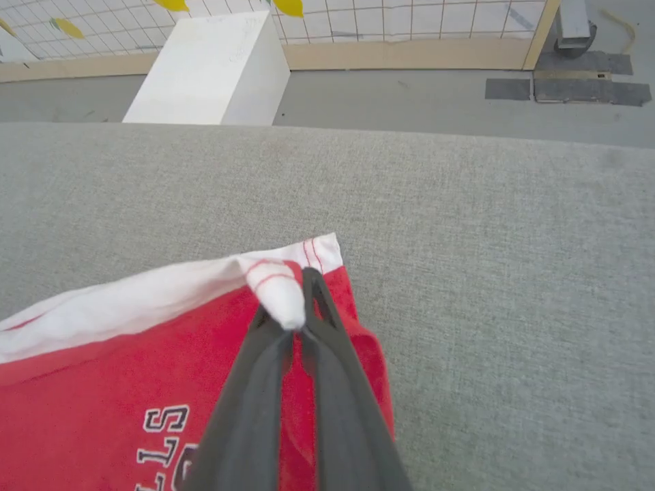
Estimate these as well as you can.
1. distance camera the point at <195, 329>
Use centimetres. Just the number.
14.6
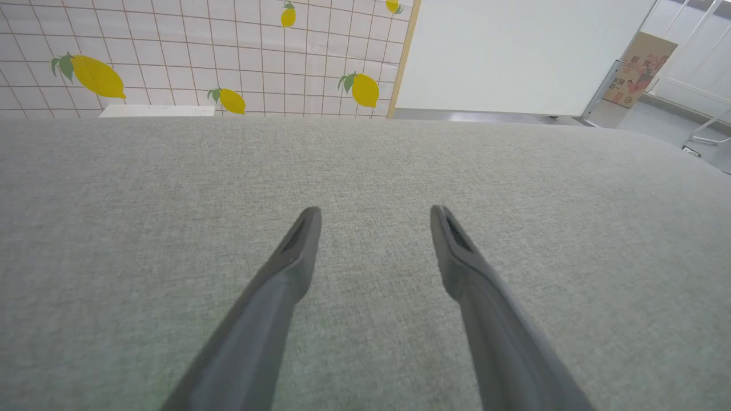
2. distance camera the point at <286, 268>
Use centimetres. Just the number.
7.7
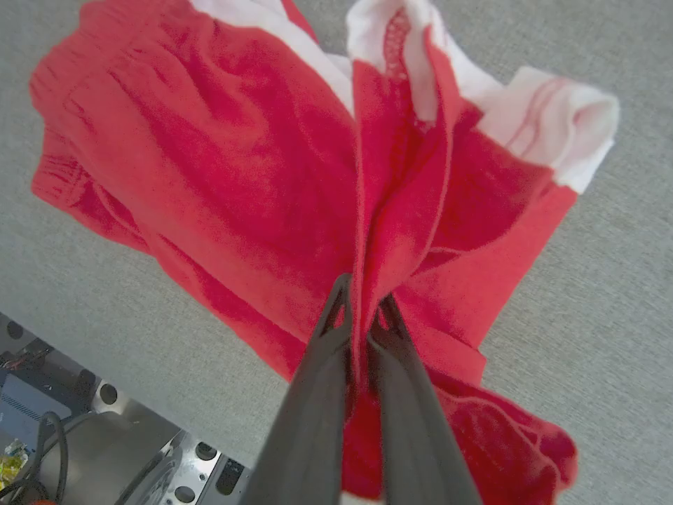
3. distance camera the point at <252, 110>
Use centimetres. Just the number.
13.6
